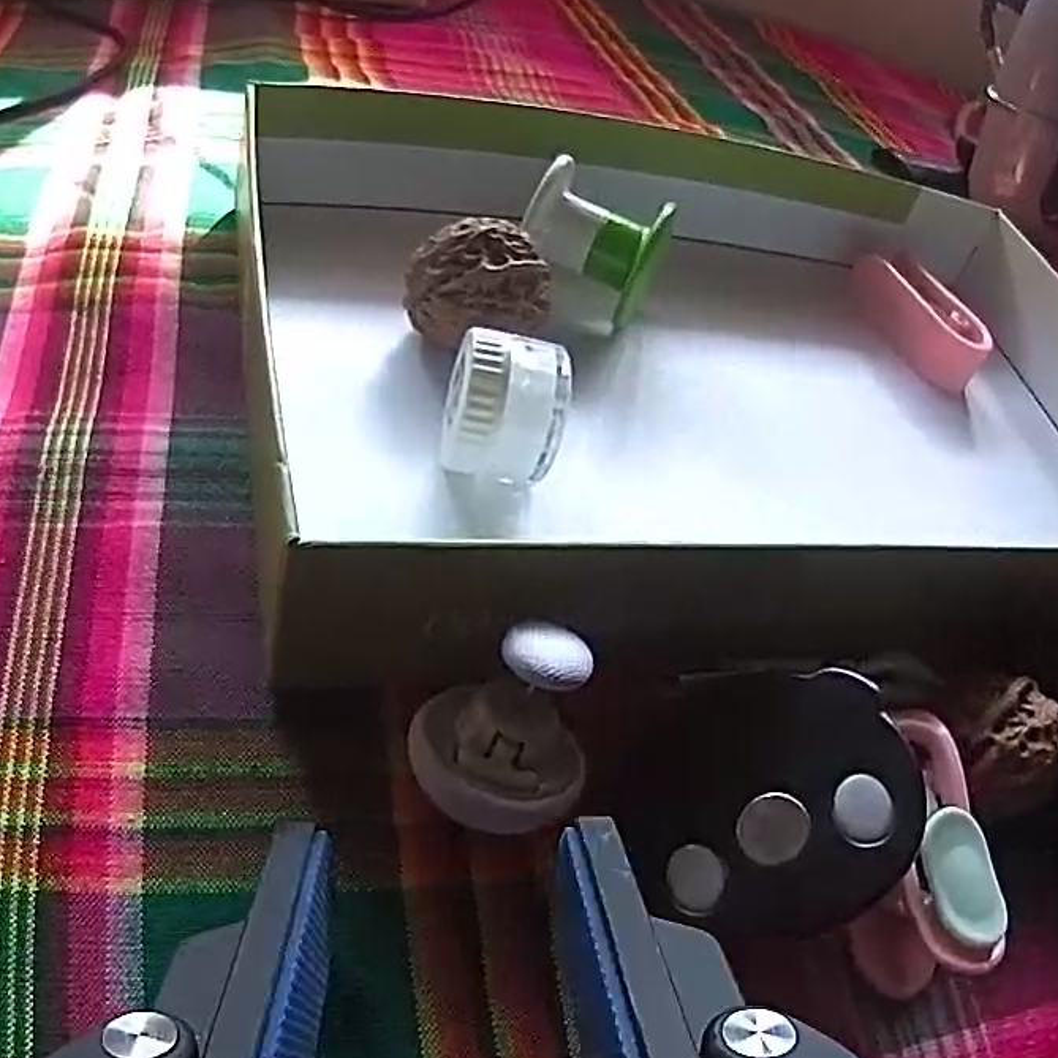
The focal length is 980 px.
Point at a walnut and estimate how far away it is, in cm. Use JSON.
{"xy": [481, 271], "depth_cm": 18.9}
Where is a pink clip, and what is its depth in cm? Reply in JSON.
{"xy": [937, 336], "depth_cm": 24.0}
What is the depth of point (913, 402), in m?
0.240
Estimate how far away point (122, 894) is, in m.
0.126
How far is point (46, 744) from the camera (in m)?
0.137
